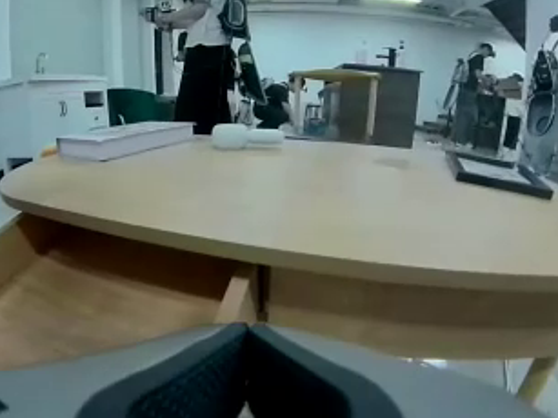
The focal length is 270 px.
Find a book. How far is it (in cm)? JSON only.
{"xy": [120, 140], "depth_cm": 45.8}
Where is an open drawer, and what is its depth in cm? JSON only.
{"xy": [75, 304], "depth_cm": 26.9}
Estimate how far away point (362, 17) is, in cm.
468.8
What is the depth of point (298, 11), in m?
4.82
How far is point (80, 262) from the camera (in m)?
0.33
